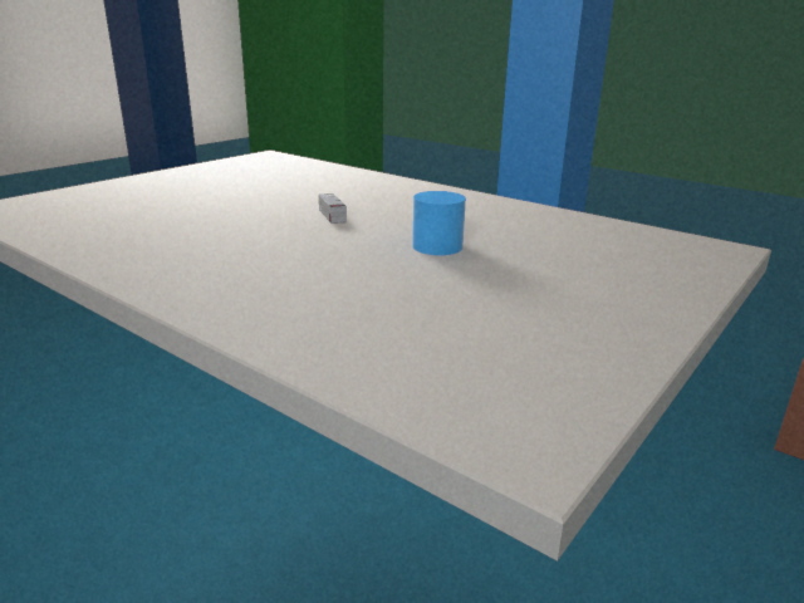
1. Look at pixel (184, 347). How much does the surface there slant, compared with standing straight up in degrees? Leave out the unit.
0
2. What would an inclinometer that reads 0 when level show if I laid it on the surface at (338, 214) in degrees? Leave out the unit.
90
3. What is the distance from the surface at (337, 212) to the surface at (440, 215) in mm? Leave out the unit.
172
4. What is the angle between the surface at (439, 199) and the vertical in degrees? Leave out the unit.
89
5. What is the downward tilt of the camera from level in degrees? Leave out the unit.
24
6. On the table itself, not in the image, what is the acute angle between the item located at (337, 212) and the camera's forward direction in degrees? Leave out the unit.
21
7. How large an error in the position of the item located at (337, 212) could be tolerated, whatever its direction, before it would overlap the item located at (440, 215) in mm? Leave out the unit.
115
